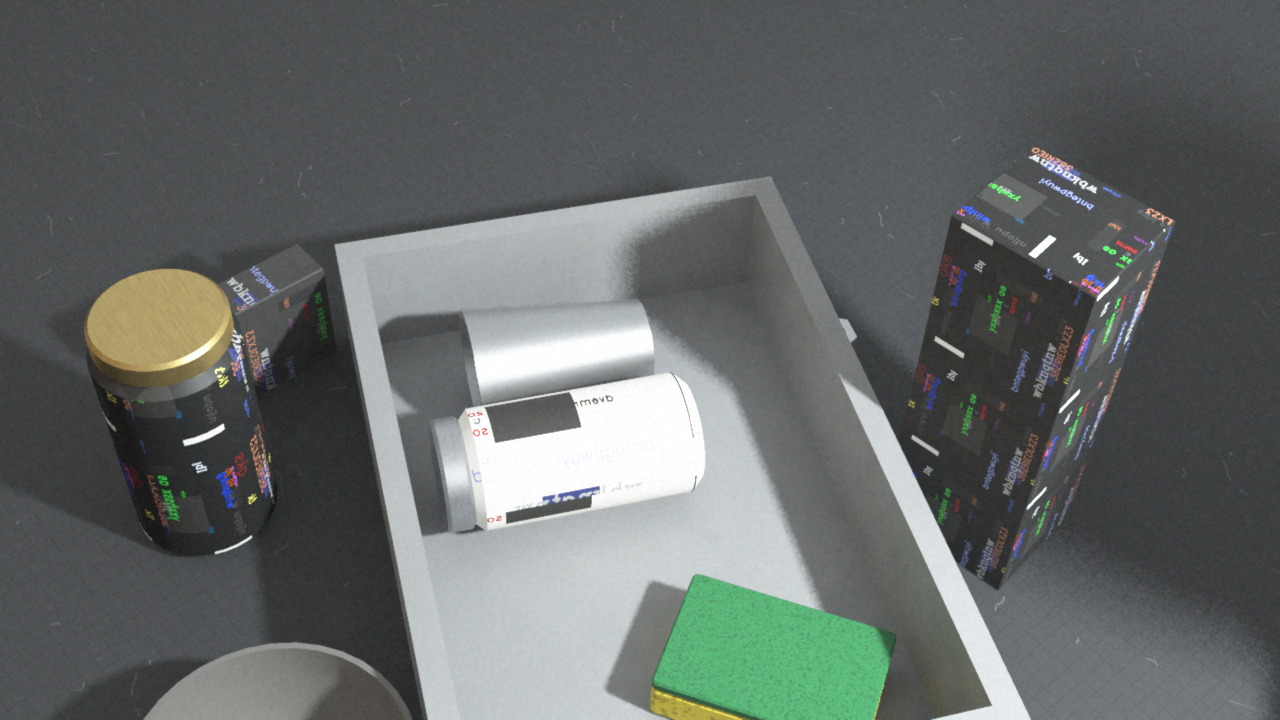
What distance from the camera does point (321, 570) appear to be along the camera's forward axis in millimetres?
852

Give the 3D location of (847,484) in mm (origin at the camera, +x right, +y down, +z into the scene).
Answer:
(113, 68, 874)

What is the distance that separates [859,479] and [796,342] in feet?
0.342

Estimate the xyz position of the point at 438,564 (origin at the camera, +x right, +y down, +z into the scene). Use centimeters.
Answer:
(-10.7, 10.8, 85.3)

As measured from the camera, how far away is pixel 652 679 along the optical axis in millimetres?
777

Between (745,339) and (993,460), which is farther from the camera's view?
(745,339)

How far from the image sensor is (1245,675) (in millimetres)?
824

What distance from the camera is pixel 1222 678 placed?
0.822m

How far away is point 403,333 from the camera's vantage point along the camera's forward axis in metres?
0.959

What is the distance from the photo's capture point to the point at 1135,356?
0.974 meters

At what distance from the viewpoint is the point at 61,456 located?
90.0 centimetres

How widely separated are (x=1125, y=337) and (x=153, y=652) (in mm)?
507

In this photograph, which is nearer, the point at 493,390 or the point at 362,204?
the point at 493,390

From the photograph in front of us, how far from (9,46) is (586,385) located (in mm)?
546

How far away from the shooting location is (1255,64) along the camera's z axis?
46.27 inches

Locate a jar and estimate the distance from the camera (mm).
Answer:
[181,410], 767 mm

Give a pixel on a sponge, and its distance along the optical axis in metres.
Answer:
[767, 660], 0.785 metres

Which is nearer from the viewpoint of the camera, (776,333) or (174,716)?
(174,716)

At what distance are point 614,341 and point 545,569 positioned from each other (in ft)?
0.434
